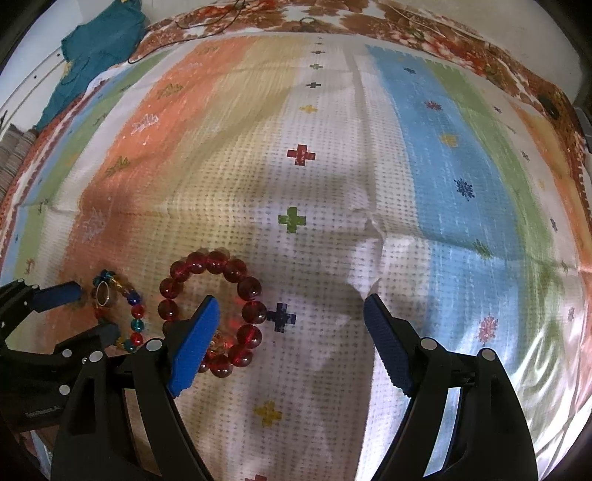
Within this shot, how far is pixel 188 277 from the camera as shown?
128mm

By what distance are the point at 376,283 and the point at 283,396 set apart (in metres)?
0.081

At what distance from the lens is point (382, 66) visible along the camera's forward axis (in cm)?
23.6

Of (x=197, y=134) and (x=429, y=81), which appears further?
(x=429, y=81)

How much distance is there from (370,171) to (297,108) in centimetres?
9.4

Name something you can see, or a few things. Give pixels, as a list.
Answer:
- red bead bracelet (249, 336)

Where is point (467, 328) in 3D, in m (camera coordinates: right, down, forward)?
(0.110, 0.055, 0.107)

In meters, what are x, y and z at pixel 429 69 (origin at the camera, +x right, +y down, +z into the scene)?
(0.229, -0.296, 0.254)

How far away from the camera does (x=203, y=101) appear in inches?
7.93

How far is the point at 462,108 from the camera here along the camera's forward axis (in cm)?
20.7

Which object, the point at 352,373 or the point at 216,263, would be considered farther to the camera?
the point at 216,263

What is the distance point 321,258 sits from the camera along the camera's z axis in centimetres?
12.8

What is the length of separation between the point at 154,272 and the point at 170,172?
8.4 centimetres

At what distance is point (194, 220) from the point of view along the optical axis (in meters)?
0.143

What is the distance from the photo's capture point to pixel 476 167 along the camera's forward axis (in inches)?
6.36

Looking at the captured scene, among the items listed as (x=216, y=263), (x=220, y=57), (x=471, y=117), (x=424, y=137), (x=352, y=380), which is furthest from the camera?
(x=220, y=57)

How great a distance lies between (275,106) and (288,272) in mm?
156

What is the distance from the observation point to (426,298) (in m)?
0.115
